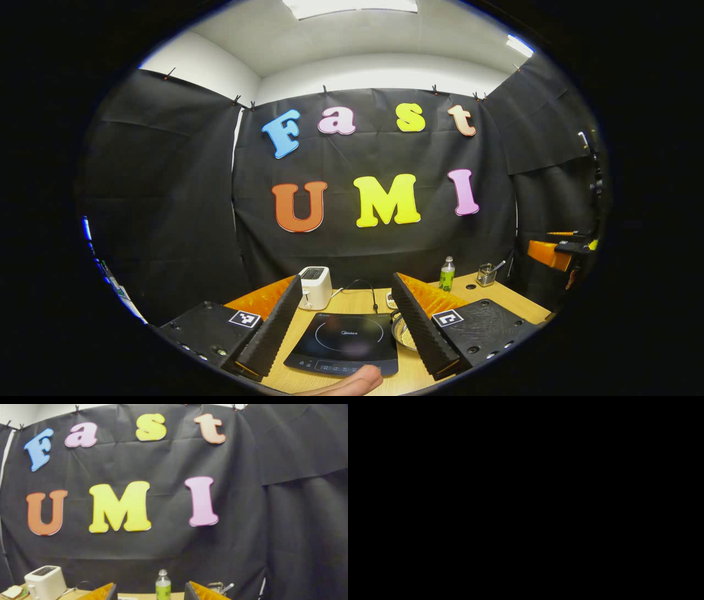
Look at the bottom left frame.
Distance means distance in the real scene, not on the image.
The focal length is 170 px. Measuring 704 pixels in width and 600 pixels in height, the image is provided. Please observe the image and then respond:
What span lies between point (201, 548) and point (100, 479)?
0.746 m

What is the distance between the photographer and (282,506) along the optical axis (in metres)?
0.757

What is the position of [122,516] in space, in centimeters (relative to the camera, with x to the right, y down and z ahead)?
(-28.6, 8.9, 87.5)

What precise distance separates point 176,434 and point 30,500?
105.4cm

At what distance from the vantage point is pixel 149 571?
0.840 m

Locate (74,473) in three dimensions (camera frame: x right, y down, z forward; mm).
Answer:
(-601, -218, 863)

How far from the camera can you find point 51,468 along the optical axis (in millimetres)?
815

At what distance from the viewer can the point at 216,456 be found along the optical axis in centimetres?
96.9

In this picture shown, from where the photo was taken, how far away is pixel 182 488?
933 mm

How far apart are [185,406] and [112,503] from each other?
0.955 meters

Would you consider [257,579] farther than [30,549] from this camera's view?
Yes

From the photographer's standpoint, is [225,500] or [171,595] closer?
[171,595]

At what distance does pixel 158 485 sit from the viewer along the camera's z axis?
92.4 cm

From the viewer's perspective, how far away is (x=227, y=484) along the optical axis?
0.949 meters

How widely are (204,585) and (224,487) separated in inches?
26.43

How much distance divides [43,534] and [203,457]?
112.1cm

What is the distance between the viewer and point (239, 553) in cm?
90.1

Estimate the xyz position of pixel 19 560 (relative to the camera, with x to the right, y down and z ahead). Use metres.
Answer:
(-0.976, 0.394, 0.623)

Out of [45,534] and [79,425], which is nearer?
[45,534]

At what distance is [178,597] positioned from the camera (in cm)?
66.6

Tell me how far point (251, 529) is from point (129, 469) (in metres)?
0.839
